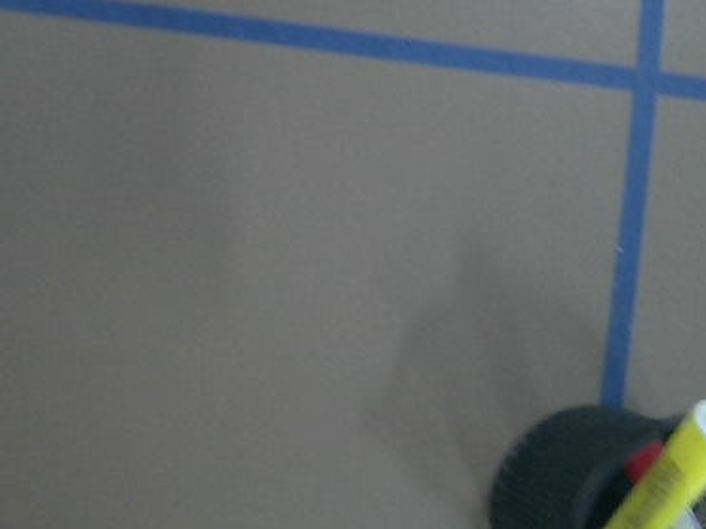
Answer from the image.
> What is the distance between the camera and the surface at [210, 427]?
34.0 centimeters
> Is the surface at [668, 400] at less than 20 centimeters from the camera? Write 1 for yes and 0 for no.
0
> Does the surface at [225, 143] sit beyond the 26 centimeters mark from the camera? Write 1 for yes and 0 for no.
1
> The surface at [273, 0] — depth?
35.8 centimeters
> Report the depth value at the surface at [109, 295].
34.2 centimeters
